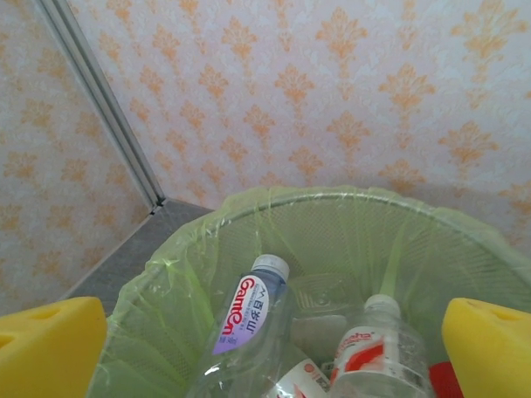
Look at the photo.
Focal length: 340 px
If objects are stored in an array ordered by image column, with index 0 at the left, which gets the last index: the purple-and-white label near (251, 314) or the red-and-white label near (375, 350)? The red-and-white label
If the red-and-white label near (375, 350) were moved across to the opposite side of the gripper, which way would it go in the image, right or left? Left
